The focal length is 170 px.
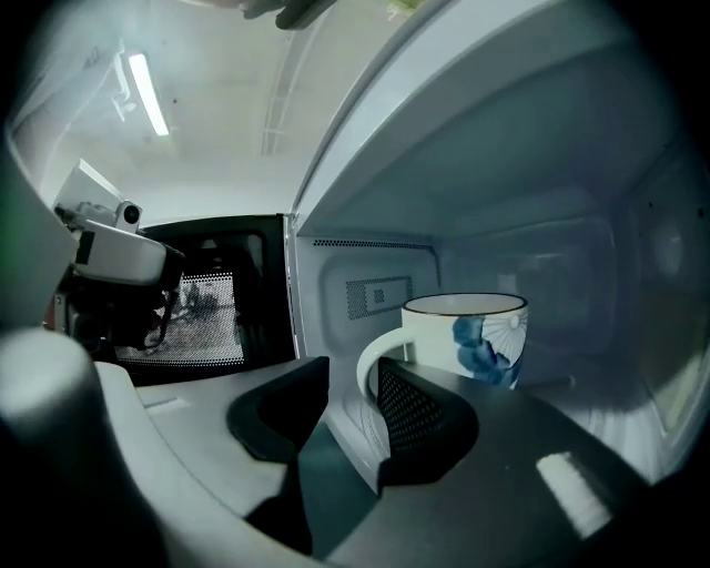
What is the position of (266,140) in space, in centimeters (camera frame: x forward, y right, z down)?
(213.9, -152.2, -239.1)

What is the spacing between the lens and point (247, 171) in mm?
2358

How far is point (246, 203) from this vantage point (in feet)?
8.096

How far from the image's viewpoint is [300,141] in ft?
7.952

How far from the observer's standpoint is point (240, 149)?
218.0cm

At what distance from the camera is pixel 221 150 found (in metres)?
2.019

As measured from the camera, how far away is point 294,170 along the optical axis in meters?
2.750

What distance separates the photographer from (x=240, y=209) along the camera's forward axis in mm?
2429

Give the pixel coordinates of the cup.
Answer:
(473,333)

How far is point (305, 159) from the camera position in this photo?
2793 millimetres

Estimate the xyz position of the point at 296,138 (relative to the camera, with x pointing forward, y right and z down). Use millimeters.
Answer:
(2324, -1050, -2517)
